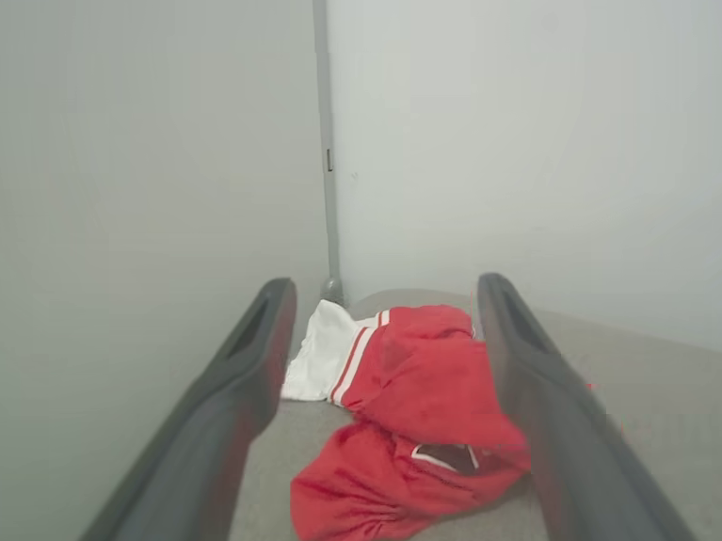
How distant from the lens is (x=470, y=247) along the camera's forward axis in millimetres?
702

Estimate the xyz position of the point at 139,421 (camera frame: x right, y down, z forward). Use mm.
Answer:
(-247, 169, 544)

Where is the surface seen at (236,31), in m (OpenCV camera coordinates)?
(-0.144, -0.277, 0.538)

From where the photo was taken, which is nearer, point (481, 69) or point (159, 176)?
point (159, 176)

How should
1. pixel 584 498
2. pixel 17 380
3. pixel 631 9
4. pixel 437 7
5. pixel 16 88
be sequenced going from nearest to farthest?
pixel 584 498, pixel 16 88, pixel 17 380, pixel 631 9, pixel 437 7

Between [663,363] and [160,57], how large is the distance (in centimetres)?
56.8

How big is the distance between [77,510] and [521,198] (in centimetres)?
63.8

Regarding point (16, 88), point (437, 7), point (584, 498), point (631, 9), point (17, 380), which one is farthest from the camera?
point (437, 7)

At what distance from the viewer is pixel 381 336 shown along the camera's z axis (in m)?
0.388

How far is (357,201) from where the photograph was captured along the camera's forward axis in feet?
2.545

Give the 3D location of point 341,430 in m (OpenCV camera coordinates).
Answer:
(-0.013, 0.112, 0.328)

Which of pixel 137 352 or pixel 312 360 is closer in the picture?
pixel 312 360

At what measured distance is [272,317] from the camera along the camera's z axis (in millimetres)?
94

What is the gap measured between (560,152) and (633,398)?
1.126 feet

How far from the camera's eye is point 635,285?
594 mm

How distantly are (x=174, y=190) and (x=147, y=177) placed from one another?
1.39 inches

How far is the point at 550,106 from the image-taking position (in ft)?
1.853

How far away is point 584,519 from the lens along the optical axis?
0.055 m

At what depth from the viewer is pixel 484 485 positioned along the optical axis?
0.892 feet

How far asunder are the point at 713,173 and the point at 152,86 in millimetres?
627

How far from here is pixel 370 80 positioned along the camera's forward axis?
678mm

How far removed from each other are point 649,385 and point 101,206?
0.521 m

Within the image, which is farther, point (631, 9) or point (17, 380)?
point (631, 9)
